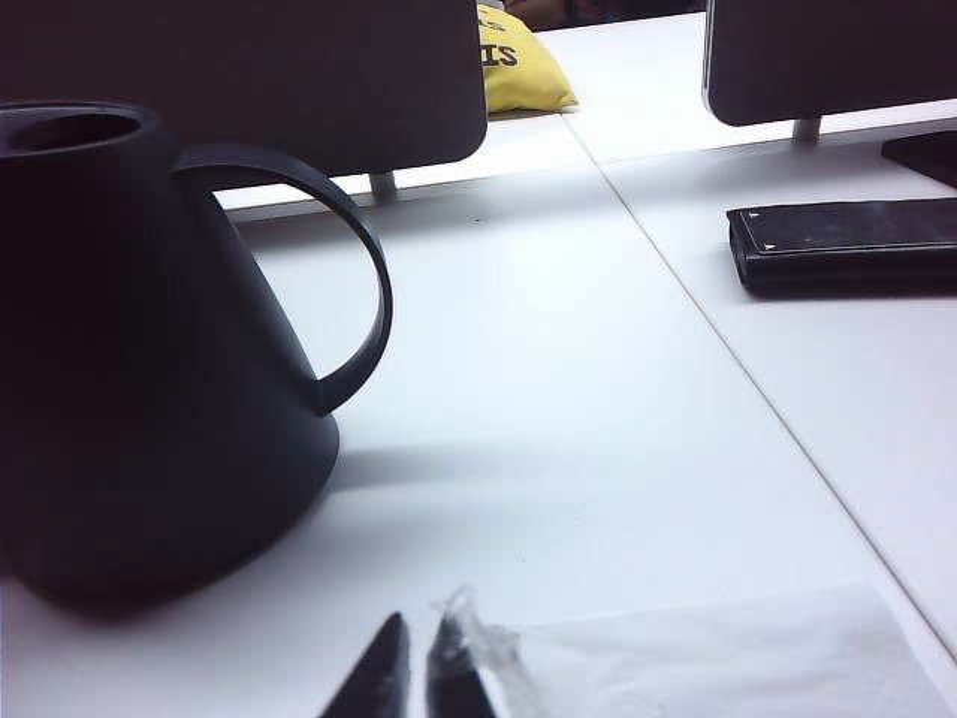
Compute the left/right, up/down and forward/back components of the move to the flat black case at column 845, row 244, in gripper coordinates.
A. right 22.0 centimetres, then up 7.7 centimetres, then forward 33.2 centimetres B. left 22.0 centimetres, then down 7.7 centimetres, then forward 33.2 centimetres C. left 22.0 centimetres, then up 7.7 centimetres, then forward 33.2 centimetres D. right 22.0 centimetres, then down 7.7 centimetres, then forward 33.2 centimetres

D.

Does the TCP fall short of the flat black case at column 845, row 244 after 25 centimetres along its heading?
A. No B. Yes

B.

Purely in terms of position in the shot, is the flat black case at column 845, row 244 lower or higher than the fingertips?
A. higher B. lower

A.

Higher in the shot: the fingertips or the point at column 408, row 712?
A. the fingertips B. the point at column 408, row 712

A.

